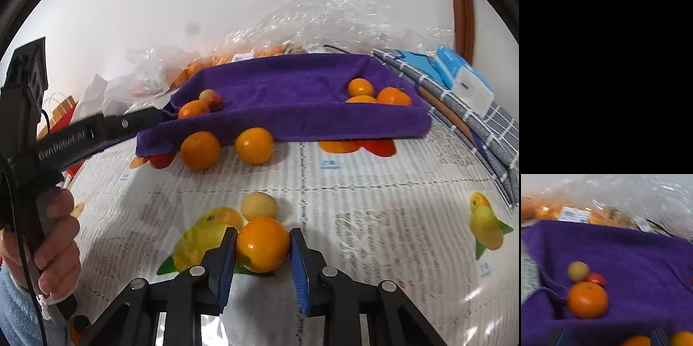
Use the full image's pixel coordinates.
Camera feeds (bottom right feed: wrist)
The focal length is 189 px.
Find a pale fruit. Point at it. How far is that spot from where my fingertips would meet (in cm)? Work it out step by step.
Where the fingertips would meet: pixel (608, 332), depth ≈ 13.1 cm
Pale fruit: pixel (578, 271), depth ≈ 22.4 cm
Ahead = object depth − fingertip depth = 22.4 − 13.1 = 9.3 cm
Right of the fingertips ≈ -3.7 cm
Down from the fingertips ≈ -4.9 cm
Straight-line distance = √(ahead² + right² + down²) = √(9.3² + (-3.7)² + (-4.9)²) = 11.1 cm
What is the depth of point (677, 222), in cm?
49.3
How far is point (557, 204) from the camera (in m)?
0.362
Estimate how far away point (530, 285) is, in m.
0.216
